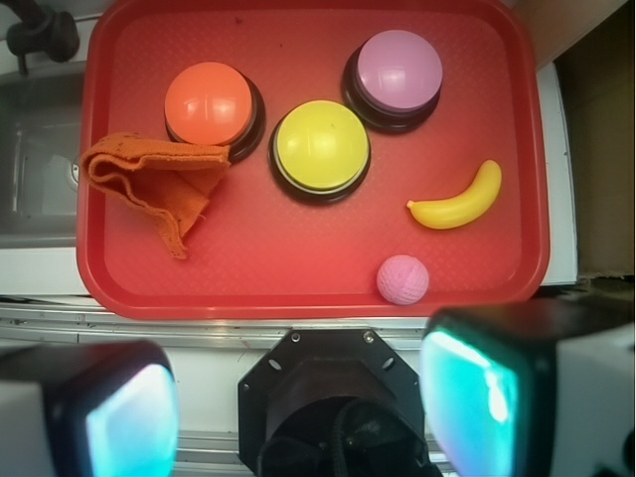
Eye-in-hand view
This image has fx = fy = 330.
Query: Can you tell how far the banana located at (457, 202) is from the camera?
Result: Roughly 27.6 centimeters.
Query: distance camera the tray located at (299, 288)
Result: Roughly 29.0 centimeters.
Query: camera to the pink ball located at (402, 279) distance pls
Result: Roughly 26.0 centimeters.
Query: Depth of the yellow button located at (320, 148) from the viewer?
Result: Roughly 25.7 centimeters.
Query: Is the point at (349, 39) further back in the scene than the cloth located at (150, 183)? Yes or no?
Result: Yes.
